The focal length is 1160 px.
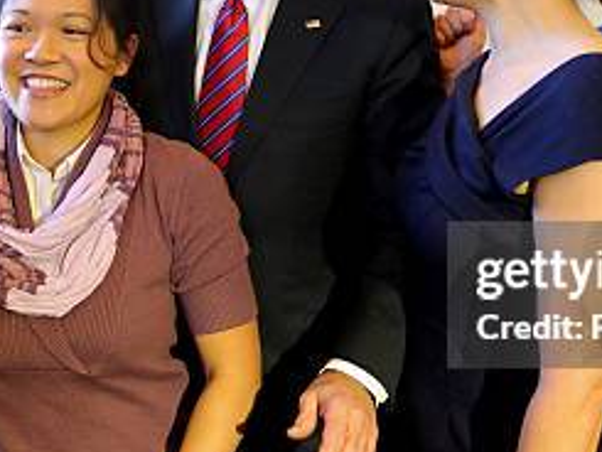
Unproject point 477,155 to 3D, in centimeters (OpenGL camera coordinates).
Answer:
(22, 9, -147)

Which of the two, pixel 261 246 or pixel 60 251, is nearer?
pixel 60 251

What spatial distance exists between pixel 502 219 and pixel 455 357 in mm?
223

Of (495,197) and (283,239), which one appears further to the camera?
(283,239)

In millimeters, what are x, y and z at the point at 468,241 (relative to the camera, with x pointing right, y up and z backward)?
(217, -20, -1511)

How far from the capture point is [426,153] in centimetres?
161

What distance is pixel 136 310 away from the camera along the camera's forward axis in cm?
151

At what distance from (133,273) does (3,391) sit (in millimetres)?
227

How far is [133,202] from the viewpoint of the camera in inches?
60.3

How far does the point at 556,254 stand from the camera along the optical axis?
1.39 meters

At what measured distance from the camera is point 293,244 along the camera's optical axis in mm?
1763

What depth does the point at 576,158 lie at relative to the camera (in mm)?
1345

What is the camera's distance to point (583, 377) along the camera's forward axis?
141 centimetres

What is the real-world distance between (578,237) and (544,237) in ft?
0.15

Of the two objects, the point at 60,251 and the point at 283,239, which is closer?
the point at 60,251

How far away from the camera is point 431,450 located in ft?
5.35

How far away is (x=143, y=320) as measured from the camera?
1.52 m

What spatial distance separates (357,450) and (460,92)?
497 mm

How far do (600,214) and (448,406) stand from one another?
39cm

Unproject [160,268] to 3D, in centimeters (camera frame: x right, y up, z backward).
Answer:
(-18, -6, -153)

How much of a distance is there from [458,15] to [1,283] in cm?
97
